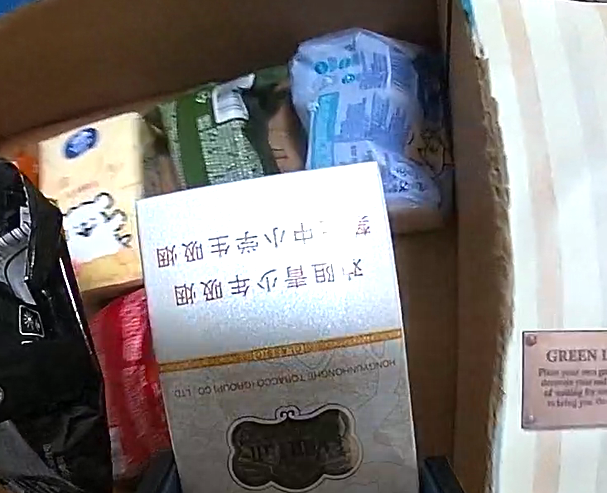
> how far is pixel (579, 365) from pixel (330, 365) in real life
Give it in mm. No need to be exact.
170 millimetres
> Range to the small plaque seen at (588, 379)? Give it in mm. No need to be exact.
205 millimetres
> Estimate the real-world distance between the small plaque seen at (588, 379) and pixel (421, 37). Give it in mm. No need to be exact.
180 millimetres
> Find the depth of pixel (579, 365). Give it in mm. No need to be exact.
208 millimetres
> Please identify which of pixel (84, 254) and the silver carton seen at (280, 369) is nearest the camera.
The silver carton seen at (280, 369)
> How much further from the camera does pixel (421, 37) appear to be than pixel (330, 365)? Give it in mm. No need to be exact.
135 millimetres
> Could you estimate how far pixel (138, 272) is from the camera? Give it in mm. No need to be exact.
230 millimetres
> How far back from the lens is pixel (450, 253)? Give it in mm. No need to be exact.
224 millimetres
